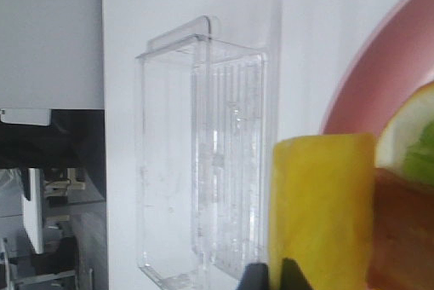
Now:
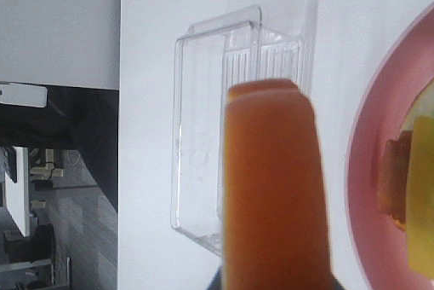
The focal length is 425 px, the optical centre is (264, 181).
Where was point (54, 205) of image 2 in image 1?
[77, 218]
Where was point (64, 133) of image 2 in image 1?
[69, 150]
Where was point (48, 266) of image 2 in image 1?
[73, 277]
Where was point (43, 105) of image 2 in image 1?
[47, 123]
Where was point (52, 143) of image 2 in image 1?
[59, 162]
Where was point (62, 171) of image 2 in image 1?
[84, 184]
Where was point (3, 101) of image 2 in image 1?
[7, 120]
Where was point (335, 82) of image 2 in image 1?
[303, 100]
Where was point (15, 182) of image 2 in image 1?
[29, 199]
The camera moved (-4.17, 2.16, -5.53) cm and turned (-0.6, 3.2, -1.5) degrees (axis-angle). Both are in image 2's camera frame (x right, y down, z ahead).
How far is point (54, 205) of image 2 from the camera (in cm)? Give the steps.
Match in image 1: (77, 218)
Lens distortion: small
Without the rotation = (77, 218) rotated by (0.6, -3.2, 1.5) degrees = (47, 209)
Shift in x = 47 - 54 = -7 px, too small to triangulate
Depth ≈ 415.1 cm
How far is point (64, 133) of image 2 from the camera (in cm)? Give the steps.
Match in image 1: (69, 150)
Lens distortion: small
Without the rotation = (69, 150) rotated by (0.6, -3.2, 1.5) degrees = (40, 139)
Shift in x = 40 - 64 = -24 px
Pixels from centre = 40 - 264 = -224 px
Depth = (focal length · move right - pixels from centre · move ahead) / shift = (425 · (-4.17) - (-224) · (-5.53)) / (-24) = (-1772.25 - 1238.72) / (-24) = -3010.97 / (-24) = 125.5 cm
